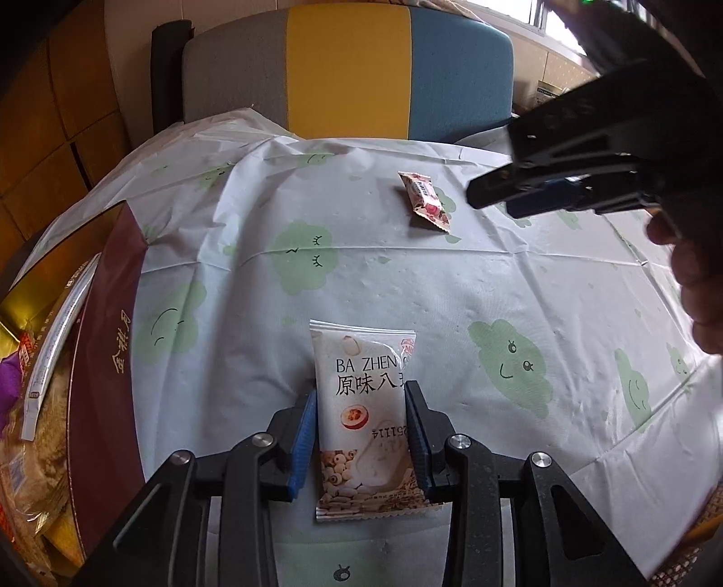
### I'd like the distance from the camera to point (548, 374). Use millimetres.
approx. 135 millimetres

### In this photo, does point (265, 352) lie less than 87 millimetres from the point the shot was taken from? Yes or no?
no

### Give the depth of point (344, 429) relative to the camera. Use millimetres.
approx. 106 millimetres

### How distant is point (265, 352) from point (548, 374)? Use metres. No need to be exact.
approx. 0.16 metres

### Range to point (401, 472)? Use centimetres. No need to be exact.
approx. 10 centimetres

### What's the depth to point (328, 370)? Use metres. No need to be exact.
approx. 0.11 metres

